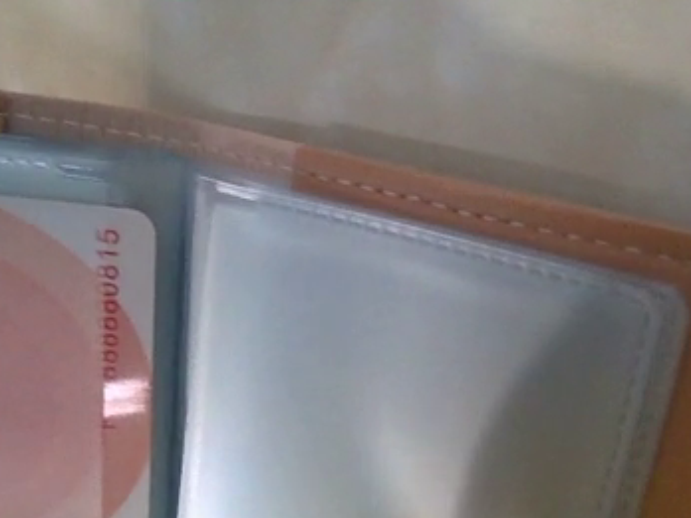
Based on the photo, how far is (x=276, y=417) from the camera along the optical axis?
0.096 meters

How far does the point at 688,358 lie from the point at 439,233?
2.9 centimetres

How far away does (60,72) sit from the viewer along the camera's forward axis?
11.7 cm

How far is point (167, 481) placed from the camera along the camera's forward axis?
0.105 metres

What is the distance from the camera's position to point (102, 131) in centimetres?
10.4

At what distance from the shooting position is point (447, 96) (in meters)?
0.088

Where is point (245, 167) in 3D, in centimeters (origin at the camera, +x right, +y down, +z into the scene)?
(-1.2, -1.1, 9.6)

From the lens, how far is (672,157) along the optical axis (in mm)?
76

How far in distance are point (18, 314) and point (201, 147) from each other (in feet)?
0.101

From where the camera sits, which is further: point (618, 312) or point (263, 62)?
point (263, 62)

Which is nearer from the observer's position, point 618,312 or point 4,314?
point 618,312

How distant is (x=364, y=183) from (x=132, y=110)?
1.54 inches

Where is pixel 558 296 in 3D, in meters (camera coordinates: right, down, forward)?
(0.022, 0.004, 0.080)

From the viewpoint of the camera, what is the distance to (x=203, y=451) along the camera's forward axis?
0.333 feet

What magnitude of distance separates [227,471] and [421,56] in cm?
5.6

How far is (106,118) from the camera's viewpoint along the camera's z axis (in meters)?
0.108

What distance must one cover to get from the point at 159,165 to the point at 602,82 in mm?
52

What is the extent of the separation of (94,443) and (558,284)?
0.064 m

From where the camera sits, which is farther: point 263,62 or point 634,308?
point 263,62

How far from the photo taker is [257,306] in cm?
9.5

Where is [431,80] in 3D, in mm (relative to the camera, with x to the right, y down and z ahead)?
(10, -20, 88)
